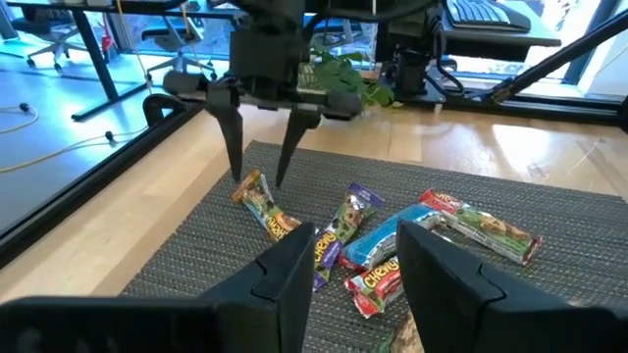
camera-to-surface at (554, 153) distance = 46.3cm.
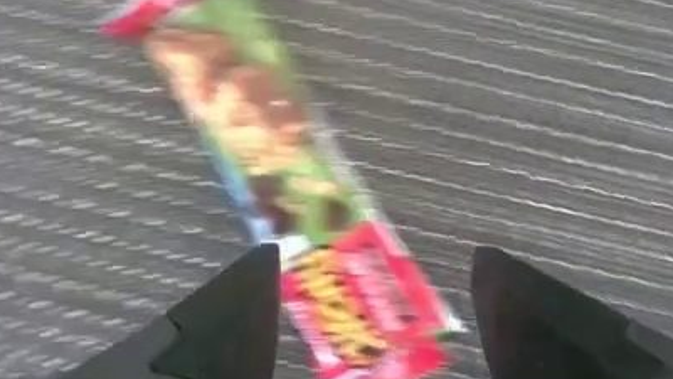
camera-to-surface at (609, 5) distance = 15.5cm.
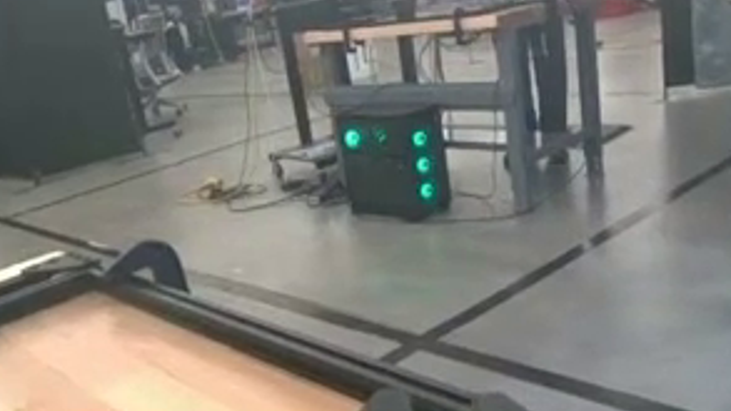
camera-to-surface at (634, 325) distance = 232.7cm.
